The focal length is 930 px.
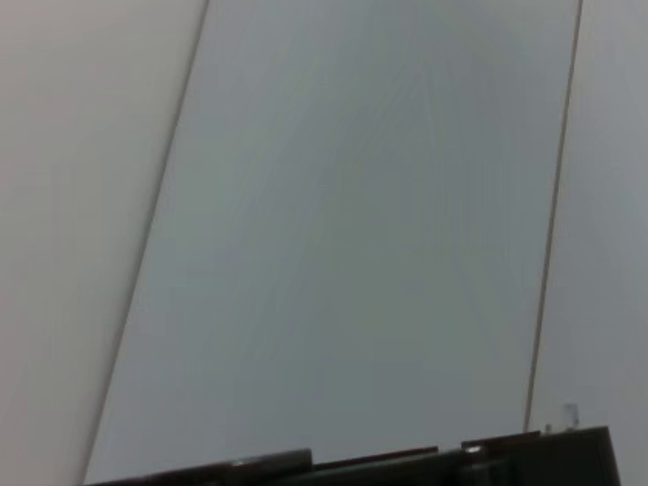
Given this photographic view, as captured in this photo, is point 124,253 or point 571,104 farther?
point 124,253

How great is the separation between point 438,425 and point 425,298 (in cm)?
8.7

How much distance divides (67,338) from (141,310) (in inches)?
2.60

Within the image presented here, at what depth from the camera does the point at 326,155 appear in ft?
2.410

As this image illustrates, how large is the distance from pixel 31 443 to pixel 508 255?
1.378 ft

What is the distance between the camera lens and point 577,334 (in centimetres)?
54.3

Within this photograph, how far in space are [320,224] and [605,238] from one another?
233 mm

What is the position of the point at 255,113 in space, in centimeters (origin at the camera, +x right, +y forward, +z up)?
(-6.0, 81.1, 11.3)

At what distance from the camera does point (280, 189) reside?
2.482ft

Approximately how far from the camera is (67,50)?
809 mm

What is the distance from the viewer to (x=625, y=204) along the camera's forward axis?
554 mm

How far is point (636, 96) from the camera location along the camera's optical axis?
0.575m

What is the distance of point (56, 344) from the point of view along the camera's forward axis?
30.77 inches

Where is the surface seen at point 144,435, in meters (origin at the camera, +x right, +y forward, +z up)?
(-0.145, 0.756, -0.155)

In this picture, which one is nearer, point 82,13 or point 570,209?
point 570,209

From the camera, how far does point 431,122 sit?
2.214 feet

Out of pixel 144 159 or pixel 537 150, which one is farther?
pixel 144 159

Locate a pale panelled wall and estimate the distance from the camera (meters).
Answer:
[340,176], 0.716 meters
